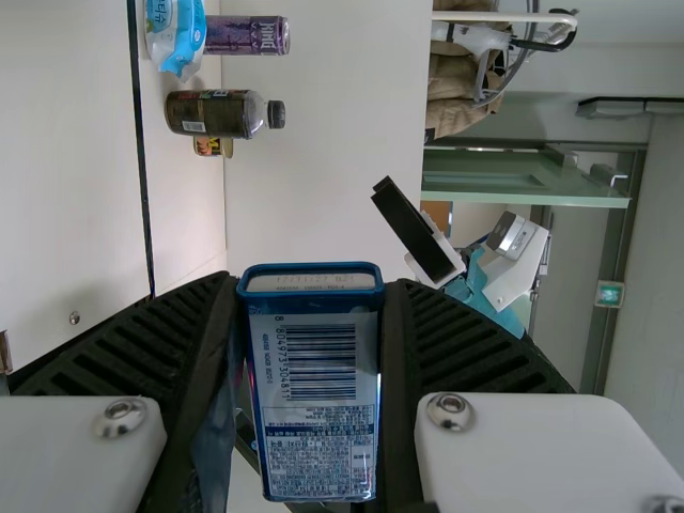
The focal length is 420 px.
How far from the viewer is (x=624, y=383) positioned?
2528 millimetres

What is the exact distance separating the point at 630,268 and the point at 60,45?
2.911 metres

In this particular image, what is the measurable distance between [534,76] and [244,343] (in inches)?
98.26

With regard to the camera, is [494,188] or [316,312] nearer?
[316,312]

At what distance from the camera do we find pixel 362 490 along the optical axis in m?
0.133

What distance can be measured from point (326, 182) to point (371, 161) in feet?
0.316

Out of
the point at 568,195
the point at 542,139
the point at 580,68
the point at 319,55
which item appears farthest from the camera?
the point at 542,139

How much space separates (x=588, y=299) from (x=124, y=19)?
2.917 metres

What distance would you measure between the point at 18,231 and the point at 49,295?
2.81 inches

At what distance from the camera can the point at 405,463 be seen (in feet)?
0.215

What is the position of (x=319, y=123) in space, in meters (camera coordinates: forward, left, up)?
(0.800, 0.044, 0.243)

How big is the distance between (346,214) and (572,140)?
2.081 meters

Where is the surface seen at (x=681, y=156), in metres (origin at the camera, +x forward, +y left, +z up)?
(2.105, -1.730, 0.476)

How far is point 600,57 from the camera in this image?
213.2 cm

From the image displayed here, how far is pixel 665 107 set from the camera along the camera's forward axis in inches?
84.89

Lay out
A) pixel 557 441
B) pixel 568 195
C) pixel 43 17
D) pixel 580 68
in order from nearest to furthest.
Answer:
pixel 557 441 → pixel 43 17 → pixel 568 195 → pixel 580 68

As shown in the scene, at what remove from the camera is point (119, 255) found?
502 mm

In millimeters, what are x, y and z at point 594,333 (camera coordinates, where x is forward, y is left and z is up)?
(2720, -1663, -553)

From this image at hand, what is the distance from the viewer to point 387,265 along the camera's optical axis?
856 mm

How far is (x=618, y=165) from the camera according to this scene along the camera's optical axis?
7.794 feet

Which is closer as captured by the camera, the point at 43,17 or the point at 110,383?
the point at 110,383

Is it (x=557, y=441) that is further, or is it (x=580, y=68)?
(x=580, y=68)

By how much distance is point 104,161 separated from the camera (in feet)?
1.519
